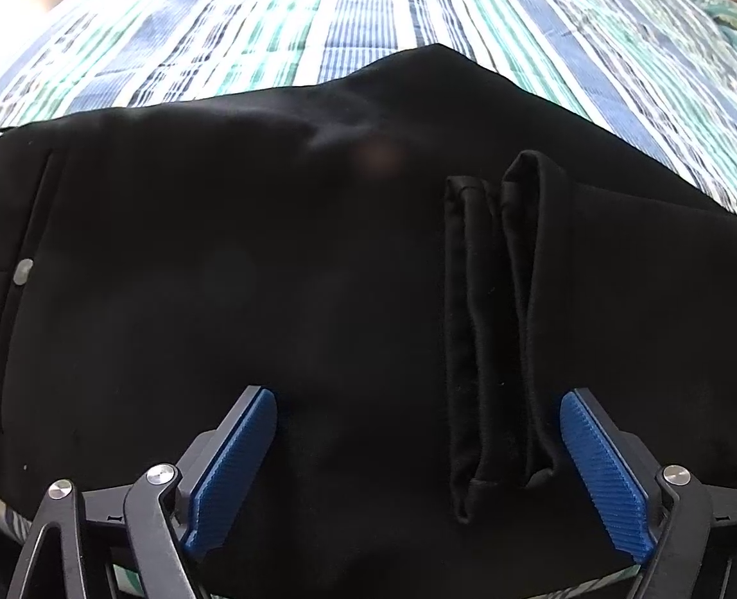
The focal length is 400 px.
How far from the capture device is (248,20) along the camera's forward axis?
27.5cm

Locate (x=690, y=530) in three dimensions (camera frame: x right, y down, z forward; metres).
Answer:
(0.054, 0.042, 0.043)

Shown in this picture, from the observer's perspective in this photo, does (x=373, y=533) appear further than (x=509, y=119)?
No

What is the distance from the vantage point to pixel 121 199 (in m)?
0.147

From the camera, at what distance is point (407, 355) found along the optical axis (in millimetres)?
136

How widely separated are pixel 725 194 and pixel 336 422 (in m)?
0.340

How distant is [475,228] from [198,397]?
0.116 metres

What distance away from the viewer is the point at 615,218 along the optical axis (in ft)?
0.489

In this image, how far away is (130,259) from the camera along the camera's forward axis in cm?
14.2

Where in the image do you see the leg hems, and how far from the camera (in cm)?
(497, 321), 13.2 cm

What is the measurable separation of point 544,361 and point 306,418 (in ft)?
0.261

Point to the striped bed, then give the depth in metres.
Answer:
[422, 7], 0.303 metres

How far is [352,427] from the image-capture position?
12.5 cm

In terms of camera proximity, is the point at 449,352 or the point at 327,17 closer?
the point at 449,352

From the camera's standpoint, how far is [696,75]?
15.02 inches

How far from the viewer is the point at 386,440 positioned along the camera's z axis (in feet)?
0.406

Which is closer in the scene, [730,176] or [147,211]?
[147,211]

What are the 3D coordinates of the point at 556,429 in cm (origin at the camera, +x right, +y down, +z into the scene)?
(5.8, 4.2, 11.0)

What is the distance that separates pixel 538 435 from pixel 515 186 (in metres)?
0.092
